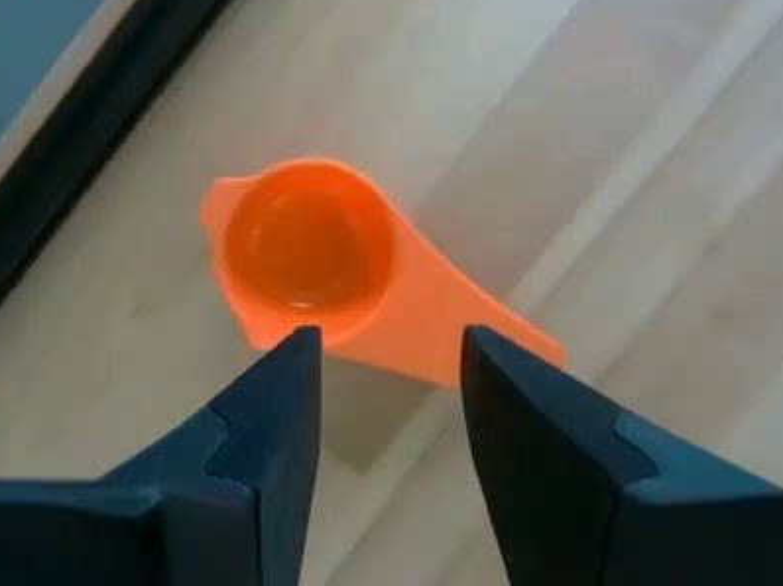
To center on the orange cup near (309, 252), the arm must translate left.
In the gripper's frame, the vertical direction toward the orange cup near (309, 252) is down.
